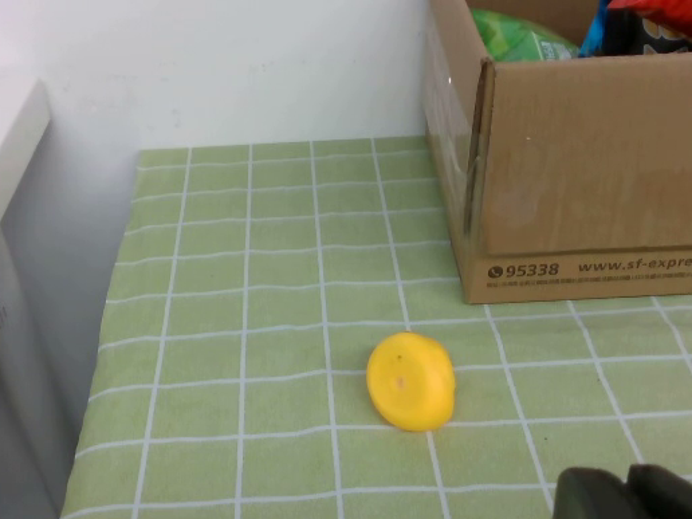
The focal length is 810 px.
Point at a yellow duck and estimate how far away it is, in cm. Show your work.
Pixel: (409, 381)
Opposite edges: (411, 333), (411, 431)
Span in pixels = 431 − 333 = 98 px
True span ≈ 4.5 cm
Distance = focal length × true span ÷ span in pixels = 810 × 4.5 ÷ 98 = 37.2 cm
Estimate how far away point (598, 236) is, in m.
0.411
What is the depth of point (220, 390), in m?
0.404
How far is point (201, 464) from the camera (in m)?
0.368
